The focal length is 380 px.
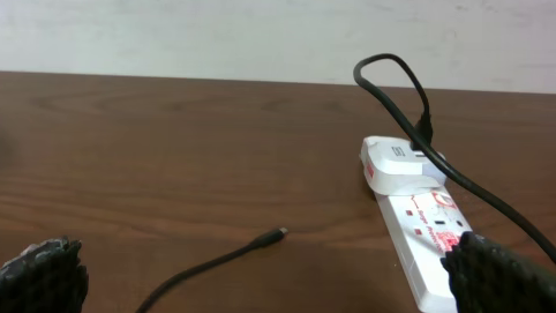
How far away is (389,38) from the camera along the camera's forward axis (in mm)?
570

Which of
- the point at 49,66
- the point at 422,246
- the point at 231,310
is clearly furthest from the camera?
the point at 49,66

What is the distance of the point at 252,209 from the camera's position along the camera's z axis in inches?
13.80

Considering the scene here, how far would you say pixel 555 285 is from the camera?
69mm

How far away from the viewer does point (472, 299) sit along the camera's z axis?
0.275 feet

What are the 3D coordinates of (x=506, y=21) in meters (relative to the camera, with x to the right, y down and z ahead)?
(0.339, -0.201, 0.560)

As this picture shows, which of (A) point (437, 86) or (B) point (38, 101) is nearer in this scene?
(B) point (38, 101)

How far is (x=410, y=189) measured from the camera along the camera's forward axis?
0.338 meters

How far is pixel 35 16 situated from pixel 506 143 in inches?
26.97

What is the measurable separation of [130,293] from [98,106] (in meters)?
0.320

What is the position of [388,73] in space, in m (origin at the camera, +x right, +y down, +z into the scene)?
(0.178, -0.135, 0.610)

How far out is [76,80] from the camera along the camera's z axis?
572mm

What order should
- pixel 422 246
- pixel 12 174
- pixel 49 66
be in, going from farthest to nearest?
pixel 49 66 > pixel 12 174 > pixel 422 246

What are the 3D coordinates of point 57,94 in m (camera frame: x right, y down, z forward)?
(-0.328, -0.092, 0.531)

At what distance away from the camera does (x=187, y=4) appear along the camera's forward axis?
534 mm

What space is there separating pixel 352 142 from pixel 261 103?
5.93 inches

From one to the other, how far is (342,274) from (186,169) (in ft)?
0.640

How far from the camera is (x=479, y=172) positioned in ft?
1.377

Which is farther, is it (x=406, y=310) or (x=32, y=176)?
(x=32, y=176)

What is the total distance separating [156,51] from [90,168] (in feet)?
0.841

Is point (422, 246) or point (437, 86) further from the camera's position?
point (437, 86)

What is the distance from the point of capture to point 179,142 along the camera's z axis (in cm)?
43.8

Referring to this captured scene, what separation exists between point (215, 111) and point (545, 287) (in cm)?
46.8
